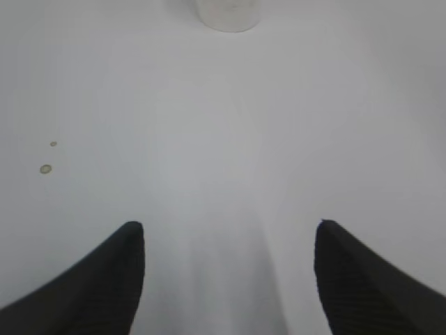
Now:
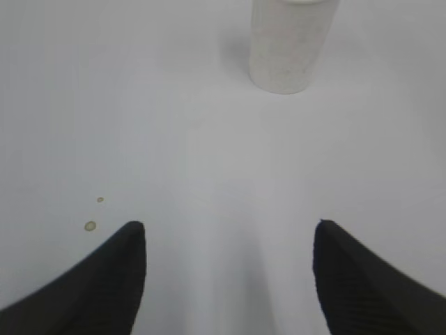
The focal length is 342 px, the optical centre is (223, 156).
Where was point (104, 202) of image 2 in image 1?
[58, 146]
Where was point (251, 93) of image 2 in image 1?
[201, 33]
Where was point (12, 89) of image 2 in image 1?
out of view
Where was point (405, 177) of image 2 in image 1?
[351, 99]
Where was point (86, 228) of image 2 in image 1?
[41, 171]
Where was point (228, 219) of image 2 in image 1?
[185, 151]
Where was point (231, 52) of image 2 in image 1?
out of view
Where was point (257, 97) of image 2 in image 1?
[208, 36]
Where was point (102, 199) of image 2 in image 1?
[56, 143]
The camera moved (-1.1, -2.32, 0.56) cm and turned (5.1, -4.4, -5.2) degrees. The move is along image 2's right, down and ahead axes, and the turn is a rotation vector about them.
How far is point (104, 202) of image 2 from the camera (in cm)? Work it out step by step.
Match in image 1: (58, 146)
Lens distortion: small
With the camera's turn undone = (58, 146) rotated by (-5.1, 4.4, 5.2) degrees = (89, 163)
Parallax in y = 163 − 202 = -39 px
Pixels from centre = 163 − 156 = 7 px
Depth = (focal length × move down − pixels from centre × move ahead) ÷ parallax = (342 × (-2.32) − 7 × 0.56) ÷ (-39) = (-793.44 − 3.92) ÷ (-39) = -797.36 ÷ (-39) = 20.4 cm
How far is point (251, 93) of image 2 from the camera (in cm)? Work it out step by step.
Match in image 1: (201, 33)
Lens distortion: small
With the camera's turn undone = (201, 33) rotated by (-5.1, 4.4, 5.2) degrees = (237, 66)
Parallax in y = 66 − 93 = -27 px
Pixels from centre = 66 − 156 = -90 px
Depth = (focal length × move down − pixels from centre × move ahead) ÷ parallax = (342 × (-2.32) − (-90) × 0.56) ÷ (-27) = (-793.44 − (-50.4)) ÷ (-27) = -743.04 ÷ (-27) = 27.5 cm
